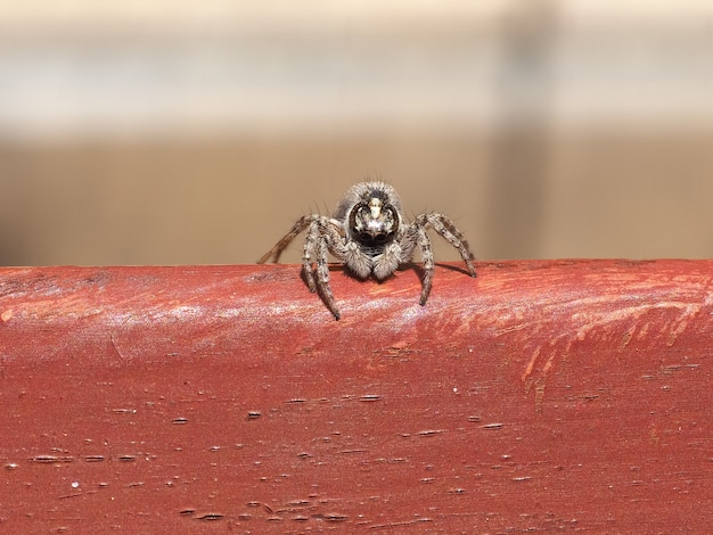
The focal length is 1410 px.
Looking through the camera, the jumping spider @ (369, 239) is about 0.079 m away.
